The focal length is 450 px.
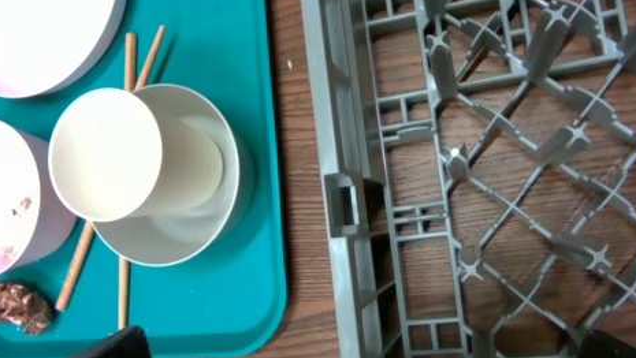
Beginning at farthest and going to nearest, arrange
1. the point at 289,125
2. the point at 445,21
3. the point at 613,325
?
the point at 289,125
the point at 445,21
the point at 613,325

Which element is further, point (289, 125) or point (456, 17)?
point (289, 125)

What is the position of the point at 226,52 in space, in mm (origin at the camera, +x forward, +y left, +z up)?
(345, 68, 95)

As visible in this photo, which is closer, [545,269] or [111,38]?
[545,269]

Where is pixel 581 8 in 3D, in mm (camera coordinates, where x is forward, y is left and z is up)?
(232, -146, 94)

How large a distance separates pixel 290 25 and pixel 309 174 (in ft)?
0.366

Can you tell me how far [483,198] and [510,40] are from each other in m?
0.099

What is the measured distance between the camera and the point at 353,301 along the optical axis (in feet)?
0.647

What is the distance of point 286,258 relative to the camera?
0.318 meters

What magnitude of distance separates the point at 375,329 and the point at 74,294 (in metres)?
0.272

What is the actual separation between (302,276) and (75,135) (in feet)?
0.541

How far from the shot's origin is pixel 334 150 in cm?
20.6

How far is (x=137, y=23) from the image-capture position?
375 mm

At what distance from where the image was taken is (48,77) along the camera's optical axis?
1.297 ft

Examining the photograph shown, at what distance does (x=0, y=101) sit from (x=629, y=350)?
1.612ft

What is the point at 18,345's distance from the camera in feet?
1.265

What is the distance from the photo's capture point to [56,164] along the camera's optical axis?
0.890ft

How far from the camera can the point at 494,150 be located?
0.894 feet

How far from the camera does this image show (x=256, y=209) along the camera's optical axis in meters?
0.326

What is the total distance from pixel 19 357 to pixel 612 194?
44.0 centimetres

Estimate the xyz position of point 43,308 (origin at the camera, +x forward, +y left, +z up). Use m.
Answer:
(0.364, 0.213, -0.101)

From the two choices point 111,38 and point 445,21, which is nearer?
point 445,21

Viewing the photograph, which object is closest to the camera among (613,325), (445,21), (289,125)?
(613,325)
